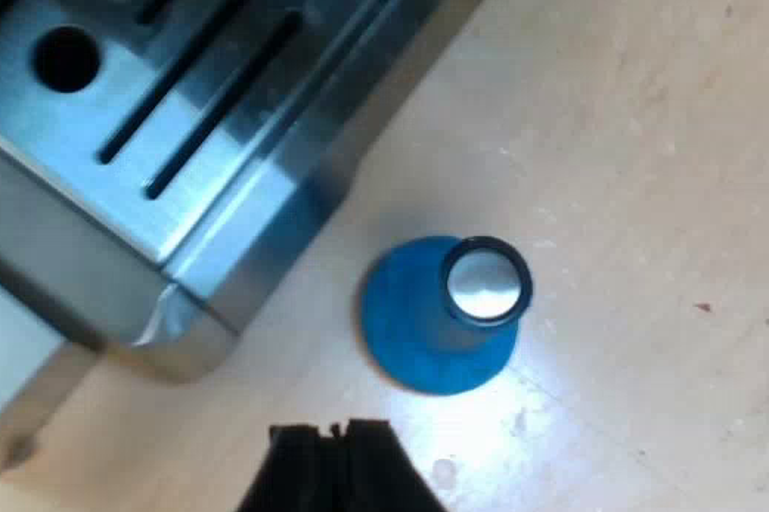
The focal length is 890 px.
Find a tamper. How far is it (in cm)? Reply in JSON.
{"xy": [442, 316], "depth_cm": 22.5}
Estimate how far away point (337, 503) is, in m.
0.11
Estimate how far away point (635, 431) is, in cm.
28.2
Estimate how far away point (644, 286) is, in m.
0.29
